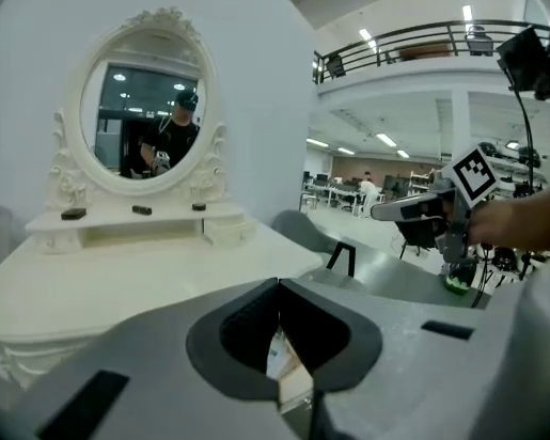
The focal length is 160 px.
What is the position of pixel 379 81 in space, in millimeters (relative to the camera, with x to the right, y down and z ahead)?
(1579, -2013, 1623)

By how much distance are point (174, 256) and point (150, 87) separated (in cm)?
58.2

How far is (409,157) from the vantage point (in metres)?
4.453

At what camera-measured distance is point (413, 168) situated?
4.422 m

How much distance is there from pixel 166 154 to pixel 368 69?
3.001 meters

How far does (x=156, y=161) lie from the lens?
474 millimetres

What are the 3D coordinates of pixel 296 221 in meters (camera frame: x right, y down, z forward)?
(0.125, 0.010, 0.942)

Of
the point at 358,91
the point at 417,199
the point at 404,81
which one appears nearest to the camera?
the point at 417,199

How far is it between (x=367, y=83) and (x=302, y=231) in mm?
2646

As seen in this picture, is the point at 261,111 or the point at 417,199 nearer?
the point at 417,199

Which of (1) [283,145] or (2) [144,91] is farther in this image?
(1) [283,145]

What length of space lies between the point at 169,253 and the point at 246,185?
0.433 m

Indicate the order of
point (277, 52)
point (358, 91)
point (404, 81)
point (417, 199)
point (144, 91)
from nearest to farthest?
1. point (417, 199)
2. point (144, 91)
3. point (277, 52)
4. point (404, 81)
5. point (358, 91)

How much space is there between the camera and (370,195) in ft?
15.135

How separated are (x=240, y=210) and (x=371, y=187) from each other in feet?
17.035

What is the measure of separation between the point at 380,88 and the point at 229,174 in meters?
2.674

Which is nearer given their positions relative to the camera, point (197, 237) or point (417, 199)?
point (417, 199)

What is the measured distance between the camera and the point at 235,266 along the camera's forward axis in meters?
0.425

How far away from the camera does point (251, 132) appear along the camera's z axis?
64.7 centimetres

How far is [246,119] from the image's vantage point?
609 mm

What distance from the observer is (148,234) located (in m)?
0.464

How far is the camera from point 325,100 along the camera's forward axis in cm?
252.0

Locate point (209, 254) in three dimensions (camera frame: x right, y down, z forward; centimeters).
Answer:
(-19.1, 10.5, 45.6)
